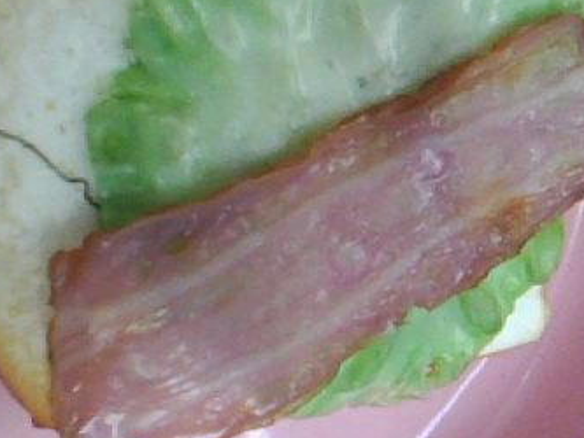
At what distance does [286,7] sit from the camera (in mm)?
150

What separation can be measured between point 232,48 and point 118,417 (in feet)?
0.213

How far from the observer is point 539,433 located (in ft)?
0.743

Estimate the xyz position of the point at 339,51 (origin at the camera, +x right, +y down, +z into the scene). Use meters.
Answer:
(0.009, -0.030, 0.158)

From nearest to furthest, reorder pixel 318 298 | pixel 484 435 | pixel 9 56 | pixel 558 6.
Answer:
pixel 9 56 → pixel 318 298 → pixel 558 6 → pixel 484 435

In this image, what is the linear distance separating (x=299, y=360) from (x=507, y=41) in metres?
0.077

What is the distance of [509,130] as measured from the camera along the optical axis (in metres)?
0.174

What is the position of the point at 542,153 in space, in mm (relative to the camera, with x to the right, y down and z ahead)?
(51, -13, 177)

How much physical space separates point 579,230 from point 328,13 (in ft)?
0.362

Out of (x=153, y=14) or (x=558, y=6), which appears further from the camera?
(x=558, y=6)

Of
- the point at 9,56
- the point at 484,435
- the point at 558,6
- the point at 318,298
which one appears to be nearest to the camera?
the point at 9,56

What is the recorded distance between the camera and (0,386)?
161 mm

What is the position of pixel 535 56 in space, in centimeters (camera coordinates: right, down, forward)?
(4.9, -3.3, 17.6)

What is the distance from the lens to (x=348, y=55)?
0.159 metres

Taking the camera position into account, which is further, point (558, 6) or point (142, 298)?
point (558, 6)

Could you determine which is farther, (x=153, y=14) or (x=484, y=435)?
(x=484, y=435)

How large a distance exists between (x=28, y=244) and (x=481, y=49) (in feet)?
0.310

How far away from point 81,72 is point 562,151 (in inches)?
3.86

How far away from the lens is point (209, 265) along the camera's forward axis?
14.9 centimetres

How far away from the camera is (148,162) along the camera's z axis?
0.145 meters

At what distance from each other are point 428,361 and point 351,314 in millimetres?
36

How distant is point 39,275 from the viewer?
0.473 ft

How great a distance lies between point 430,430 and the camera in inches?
8.77
